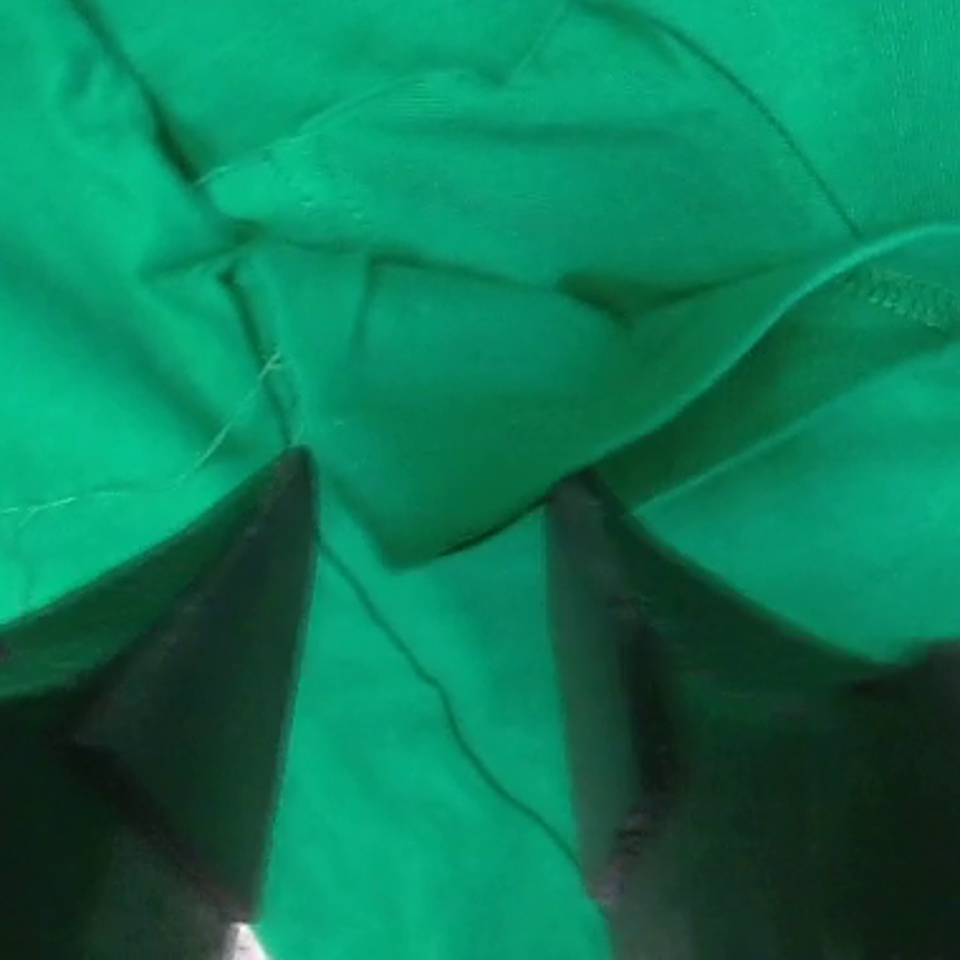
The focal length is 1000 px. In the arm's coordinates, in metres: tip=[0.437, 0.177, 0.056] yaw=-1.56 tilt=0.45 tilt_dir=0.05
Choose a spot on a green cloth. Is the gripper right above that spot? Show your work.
Green cloth: pixel (741, 127)
Where the gripper would land: (437, 389)
Gap right in the image ≈ 0.048 m
Gap up in the image ≈ 0.045 m
Image right, in the arm's axes = (cos(yaw), sin(yaw)) = (cos(-1.56), sin(-1.56)) = (0.011, -1.000)
Image up, in the arm's axes = (-sin(yaw), cos(yaw)) = (1.000, 0.011)
Move = gap right × image right + gap up × image up = 0.048 × (0.011, -1.000) + 0.045 × (1.000, 0.011) = (0.046, -0.048) m
Goal = tip + move = (0.437, 0.177) + (0.046, -0.048) = (0.483, 0.129) m
Length of the move = √(0.046² + (-0.048)²) = 0.066 m
Lined up (within 0.02 m)? 0.066 ≥ 0.02, so no
